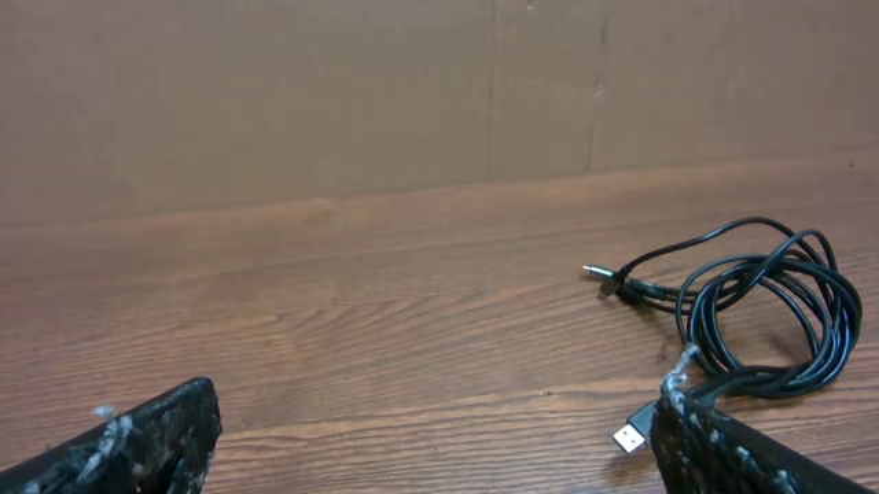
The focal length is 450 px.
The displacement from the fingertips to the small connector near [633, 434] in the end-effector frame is 106mm to the right, 126mm down and 102mm forward.
